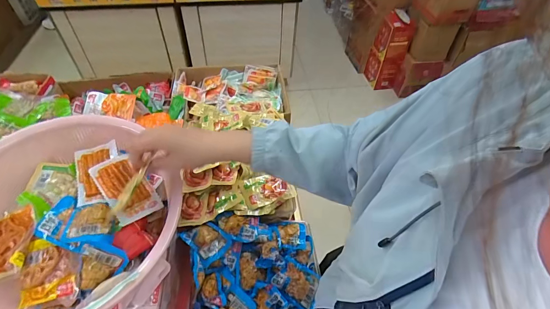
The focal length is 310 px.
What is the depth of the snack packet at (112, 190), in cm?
50.7
